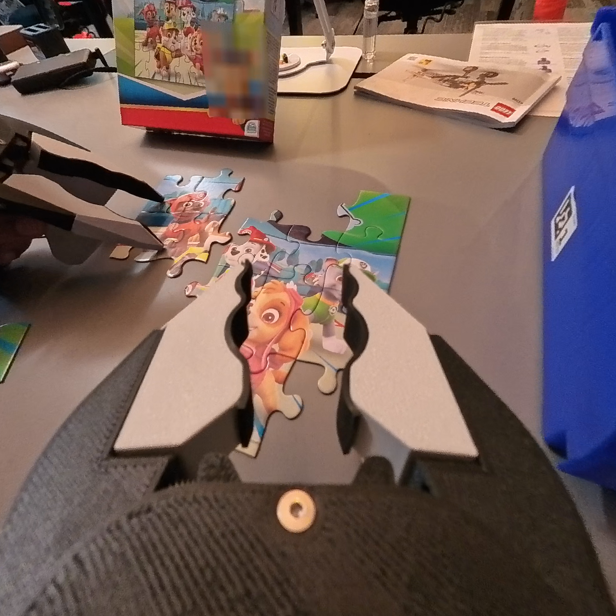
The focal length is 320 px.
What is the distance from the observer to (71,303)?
0.237 m

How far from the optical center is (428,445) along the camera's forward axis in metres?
0.066

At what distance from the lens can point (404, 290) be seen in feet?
0.726

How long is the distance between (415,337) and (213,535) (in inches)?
2.66

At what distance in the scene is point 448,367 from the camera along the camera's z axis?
8.3 cm

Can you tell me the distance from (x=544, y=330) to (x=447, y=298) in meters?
0.056

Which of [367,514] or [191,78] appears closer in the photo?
[367,514]

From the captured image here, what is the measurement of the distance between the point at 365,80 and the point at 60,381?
0.461 metres

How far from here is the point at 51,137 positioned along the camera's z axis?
237 millimetres

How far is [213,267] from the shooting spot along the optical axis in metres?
0.248

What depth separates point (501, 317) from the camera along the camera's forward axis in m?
0.204

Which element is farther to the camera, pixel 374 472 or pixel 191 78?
pixel 191 78

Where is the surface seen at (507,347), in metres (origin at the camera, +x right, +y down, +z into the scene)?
(0.118, 0.023, 0.192)

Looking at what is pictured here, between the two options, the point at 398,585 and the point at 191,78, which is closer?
the point at 398,585

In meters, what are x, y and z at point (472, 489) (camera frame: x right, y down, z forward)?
(0.029, 0.032, 0.059)

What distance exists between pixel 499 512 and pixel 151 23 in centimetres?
45.4

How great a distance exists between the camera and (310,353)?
200 mm

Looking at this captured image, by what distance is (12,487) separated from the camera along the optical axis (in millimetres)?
169

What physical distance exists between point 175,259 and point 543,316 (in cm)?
26.5

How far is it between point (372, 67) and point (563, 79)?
0.234 meters

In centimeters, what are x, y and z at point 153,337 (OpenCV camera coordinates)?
(-4.4, 0.8, 8.9)
